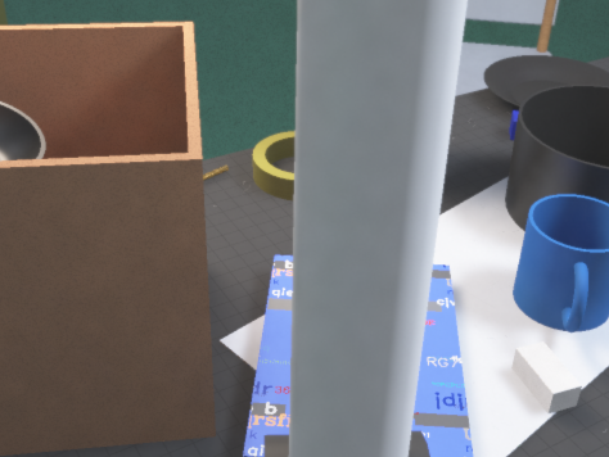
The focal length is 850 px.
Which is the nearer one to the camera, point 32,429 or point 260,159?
point 32,429

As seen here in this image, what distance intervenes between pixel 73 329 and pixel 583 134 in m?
0.577

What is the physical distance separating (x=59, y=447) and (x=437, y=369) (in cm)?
26.8

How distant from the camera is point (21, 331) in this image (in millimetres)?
513

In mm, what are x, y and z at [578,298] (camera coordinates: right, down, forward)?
(202, 52, 623)

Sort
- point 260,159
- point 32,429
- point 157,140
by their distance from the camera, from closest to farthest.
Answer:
1. point 32,429
2. point 157,140
3. point 260,159

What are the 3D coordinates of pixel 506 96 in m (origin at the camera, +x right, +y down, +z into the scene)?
(0.243, -0.158, 1.016)

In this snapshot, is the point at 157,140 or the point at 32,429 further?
the point at 157,140

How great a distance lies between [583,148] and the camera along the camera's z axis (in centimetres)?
88.0

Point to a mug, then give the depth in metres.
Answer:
(568, 266), 0.649 metres

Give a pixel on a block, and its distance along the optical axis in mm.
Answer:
(546,378), 609 mm

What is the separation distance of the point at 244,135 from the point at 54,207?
7.993 ft

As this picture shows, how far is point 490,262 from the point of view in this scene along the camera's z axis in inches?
29.77

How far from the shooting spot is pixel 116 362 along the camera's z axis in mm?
537

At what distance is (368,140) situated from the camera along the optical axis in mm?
257

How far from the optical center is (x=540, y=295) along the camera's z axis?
0.677 m

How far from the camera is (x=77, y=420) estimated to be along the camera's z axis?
56.1cm

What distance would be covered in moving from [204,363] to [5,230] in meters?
0.152

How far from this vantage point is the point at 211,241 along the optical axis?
775 mm
